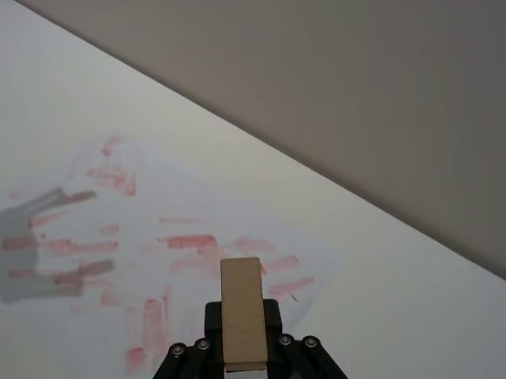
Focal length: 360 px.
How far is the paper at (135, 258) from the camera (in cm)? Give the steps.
Physical size ≈ 18.7 cm
Edges: (50, 347), (209, 183)
Apparent size = √((209 − 50)² + (347 − 183)²) = 228 px
Distance = focal length × physical size ÷ apparent size = 360 × 18.7 ÷ 228 = 29.5 cm
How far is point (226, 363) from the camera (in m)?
0.14
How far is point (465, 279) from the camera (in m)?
0.30
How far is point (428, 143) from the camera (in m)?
0.31
